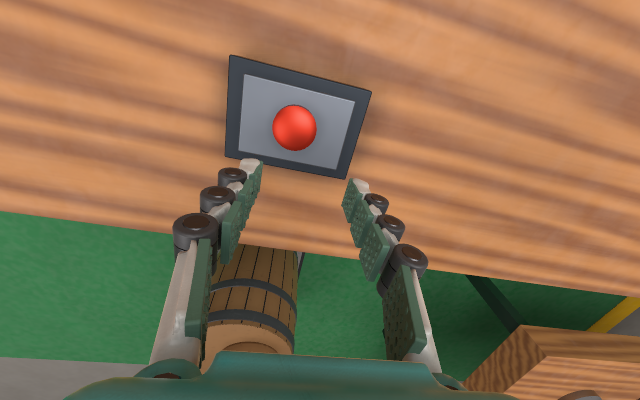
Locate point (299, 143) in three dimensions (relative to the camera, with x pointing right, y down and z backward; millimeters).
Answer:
(-21, -57, -241)

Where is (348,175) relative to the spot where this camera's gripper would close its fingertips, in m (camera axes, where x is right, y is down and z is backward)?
(0.048, -0.031, -0.174)

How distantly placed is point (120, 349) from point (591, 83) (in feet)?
9.327

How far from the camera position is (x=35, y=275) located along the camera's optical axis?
149.8 cm

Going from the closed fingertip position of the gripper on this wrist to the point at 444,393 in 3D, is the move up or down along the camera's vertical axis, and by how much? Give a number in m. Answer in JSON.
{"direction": "down", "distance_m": 0.038}

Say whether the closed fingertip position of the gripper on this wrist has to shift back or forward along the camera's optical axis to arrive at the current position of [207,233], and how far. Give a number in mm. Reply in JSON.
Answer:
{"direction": "back", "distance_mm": 66}

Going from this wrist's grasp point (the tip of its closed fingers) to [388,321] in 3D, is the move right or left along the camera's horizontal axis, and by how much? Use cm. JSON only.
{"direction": "right", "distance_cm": 3.5}

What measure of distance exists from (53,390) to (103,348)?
91.3 centimetres

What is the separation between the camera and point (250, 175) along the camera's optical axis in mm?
134

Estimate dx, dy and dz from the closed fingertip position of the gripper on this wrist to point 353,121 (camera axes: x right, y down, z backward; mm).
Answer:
(45, -81, -104)

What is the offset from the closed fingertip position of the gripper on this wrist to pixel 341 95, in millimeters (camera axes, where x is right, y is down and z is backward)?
(31, -102, -91)

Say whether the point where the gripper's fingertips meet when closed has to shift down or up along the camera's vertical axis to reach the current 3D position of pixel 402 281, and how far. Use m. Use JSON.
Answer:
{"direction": "down", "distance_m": 0.032}

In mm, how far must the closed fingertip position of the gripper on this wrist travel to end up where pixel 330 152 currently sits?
125

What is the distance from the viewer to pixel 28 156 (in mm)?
285

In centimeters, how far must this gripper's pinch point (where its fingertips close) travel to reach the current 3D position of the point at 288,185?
17.9

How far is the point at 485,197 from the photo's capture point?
35.4 centimetres

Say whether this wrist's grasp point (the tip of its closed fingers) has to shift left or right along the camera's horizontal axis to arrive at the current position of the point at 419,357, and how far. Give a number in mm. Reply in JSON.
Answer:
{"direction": "right", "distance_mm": 38}

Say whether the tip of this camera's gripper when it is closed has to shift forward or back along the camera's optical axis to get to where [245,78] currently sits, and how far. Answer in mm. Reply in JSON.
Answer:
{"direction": "forward", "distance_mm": 73}

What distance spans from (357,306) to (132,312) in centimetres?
163.1

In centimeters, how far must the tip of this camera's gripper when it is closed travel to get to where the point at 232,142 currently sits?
14.8
